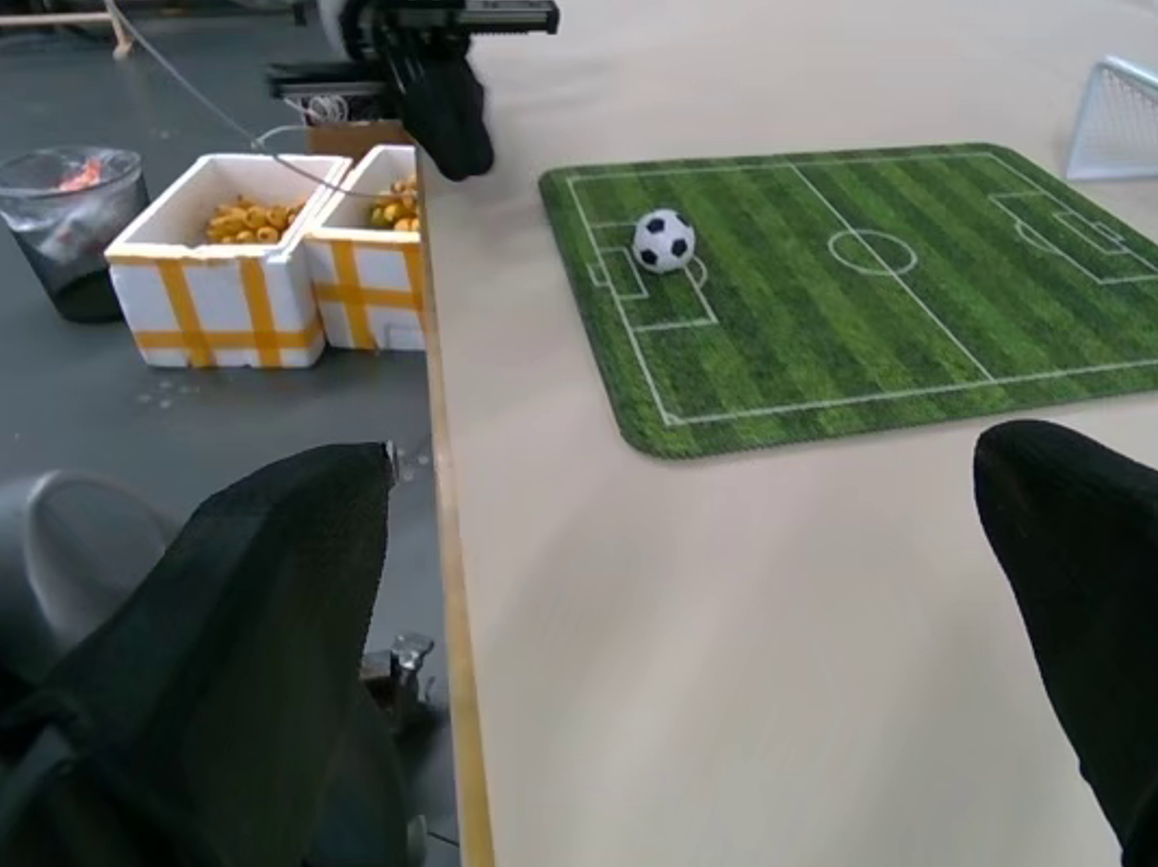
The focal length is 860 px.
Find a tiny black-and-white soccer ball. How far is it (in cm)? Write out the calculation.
Pixel: (664, 237)
Edge pixels: (664, 209), (664, 272)
Size in pixels = 272 - 209 = 63 px
True size: about 2.2 cm
Depth = focal length * true size / size in pixels = 860 * 2.2 / 63 = 30.0 cm
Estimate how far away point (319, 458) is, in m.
0.086
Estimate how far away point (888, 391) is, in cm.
25.1
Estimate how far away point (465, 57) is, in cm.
35.2
